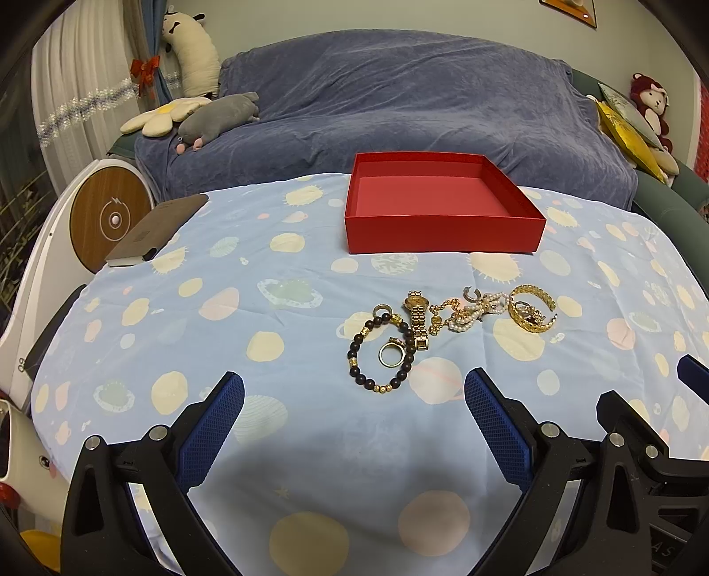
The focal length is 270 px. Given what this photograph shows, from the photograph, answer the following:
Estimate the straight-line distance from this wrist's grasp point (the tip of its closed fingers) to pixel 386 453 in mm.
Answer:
80

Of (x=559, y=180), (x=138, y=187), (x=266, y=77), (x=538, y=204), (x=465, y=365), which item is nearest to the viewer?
(x=465, y=365)

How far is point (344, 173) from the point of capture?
862 millimetres

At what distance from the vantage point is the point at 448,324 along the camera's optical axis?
23.6cm

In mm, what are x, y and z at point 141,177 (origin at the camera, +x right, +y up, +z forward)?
(-920, 518, 819)

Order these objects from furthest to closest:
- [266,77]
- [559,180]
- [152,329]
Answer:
[266,77] → [559,180] → [152,329]

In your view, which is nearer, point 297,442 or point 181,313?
point 297,442

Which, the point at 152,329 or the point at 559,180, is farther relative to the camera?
the point at 559,180

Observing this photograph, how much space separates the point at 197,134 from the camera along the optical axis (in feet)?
2.882

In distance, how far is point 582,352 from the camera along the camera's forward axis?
0.194m

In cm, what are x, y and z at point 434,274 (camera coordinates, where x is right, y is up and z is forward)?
(8.3, 2.5, 28.3)

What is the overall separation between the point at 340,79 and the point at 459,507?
1.436m

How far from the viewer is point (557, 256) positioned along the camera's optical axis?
29.2 cm

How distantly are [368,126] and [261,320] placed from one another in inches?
32.72

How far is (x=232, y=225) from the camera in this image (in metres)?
0.390

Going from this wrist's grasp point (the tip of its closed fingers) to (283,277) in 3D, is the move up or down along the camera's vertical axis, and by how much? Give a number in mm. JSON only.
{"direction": "up", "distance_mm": 57}

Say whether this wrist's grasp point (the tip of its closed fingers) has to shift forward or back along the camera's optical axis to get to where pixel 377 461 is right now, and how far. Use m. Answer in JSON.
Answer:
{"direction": "forward", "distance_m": 0.029}

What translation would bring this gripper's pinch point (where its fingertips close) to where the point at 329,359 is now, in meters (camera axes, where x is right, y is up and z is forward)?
(-0.021, -0.015, 0.089)

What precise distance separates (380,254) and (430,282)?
0.223 feet

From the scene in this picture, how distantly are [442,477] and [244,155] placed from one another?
1064 millimetres

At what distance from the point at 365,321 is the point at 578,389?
8.21 inches

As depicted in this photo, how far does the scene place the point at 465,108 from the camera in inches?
36.45

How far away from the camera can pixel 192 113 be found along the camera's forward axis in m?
0.863

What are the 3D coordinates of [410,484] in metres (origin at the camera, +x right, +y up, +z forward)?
(0.036, -0.121, 0.146)

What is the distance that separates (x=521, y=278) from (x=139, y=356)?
0.434 m

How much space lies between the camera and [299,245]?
333mm
